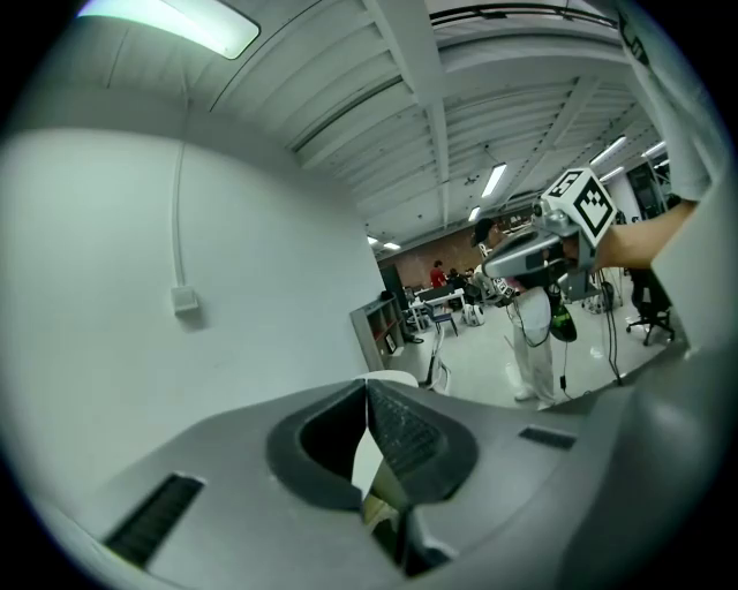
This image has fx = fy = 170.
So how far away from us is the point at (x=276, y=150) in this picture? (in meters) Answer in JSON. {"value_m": 1.028}
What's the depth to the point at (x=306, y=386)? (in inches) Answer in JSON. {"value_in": 31.5}
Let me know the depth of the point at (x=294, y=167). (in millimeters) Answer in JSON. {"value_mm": 1192}
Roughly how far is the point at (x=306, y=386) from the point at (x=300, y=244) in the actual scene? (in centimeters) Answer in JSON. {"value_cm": 85.1}
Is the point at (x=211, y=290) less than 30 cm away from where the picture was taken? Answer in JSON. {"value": false}
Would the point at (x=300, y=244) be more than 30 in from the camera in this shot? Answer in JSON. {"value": true}
